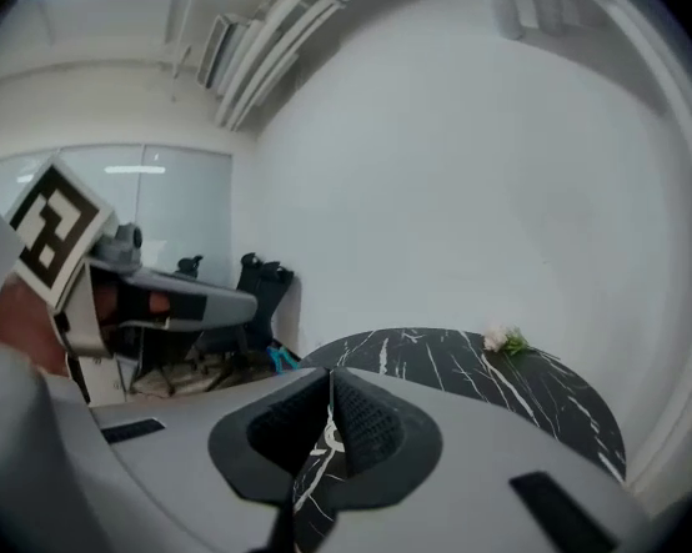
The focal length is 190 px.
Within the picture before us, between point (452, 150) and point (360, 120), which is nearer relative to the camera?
point (452, 150)

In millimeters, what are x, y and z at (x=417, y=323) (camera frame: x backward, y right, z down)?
(-870, 344, 225)

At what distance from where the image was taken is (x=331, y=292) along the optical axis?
127.5 cm

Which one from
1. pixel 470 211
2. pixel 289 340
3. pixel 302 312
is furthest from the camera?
pixel 289 340

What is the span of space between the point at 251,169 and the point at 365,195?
2066 mm

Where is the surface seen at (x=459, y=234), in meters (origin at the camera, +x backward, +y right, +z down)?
(-0.714, 0.464, -0.172)

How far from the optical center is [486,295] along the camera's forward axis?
0.657 metres

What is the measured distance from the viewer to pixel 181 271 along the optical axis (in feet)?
5.054

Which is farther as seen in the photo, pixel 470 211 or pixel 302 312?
pixel 302 312

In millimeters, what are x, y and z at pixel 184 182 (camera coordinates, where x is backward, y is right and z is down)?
(-1675, -1912, -1131)

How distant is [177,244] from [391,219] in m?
2.311

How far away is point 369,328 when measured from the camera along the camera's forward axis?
1.077 m

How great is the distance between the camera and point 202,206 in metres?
1.879

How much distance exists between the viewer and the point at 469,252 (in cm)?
69.4

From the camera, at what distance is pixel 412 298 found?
881mm

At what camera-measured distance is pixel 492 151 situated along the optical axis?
1.861ft

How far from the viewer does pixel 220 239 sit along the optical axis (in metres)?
2.083

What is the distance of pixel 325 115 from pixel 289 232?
0.995 metres

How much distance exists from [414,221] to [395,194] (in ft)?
0.577

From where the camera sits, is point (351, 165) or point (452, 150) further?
point (351, 165)

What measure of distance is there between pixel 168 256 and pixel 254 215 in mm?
1147

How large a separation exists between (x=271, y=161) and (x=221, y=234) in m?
1.099

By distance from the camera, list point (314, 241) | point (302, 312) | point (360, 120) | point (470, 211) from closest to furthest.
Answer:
point (470, 211), point (360, 120), point (314, 241), point (302, 312)
